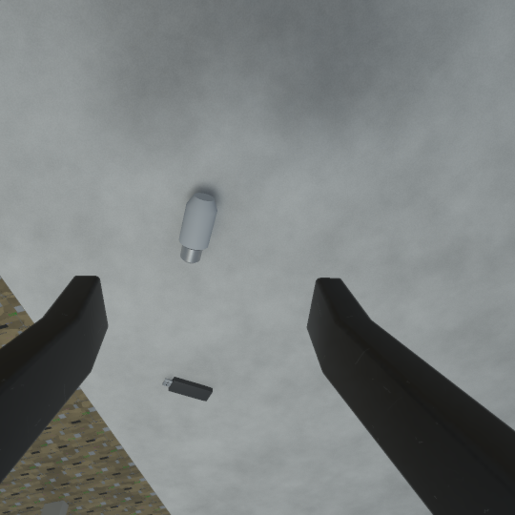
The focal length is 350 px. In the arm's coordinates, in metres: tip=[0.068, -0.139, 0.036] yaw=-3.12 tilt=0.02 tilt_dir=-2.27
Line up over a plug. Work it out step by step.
Plug: pixel (196, 226)
Spot straight below the gripper: (206, 180)
Error right in the image ~ -0.007 m
Error up in the image ~ -0.024 m
Image right, in the arm's axes = (cos(yaw), sin(yaw)) = (cos(-3.12), sin(-3.12)) = (-1.000, -0.022)
Image up, in the arm's axes = (-sin(yaw), cos(yaw)) = (0.022, -1.000)
Move = error right * image right + error up * image up = -0.007 * (-1.000, -0.022) + (-0.024) * (0.022, -1.000) = (0.006, 0.024) m
Goal = tip + move = (0.068, -0.139) + (0.006, 0.024) = (0.074, -0.115) m
Length of the move = sqrt(0.006**2 + 0.024**2) = 0.025 m
Lined up before the move (within 0.02 m)? 0.025 >= 0.02, so no
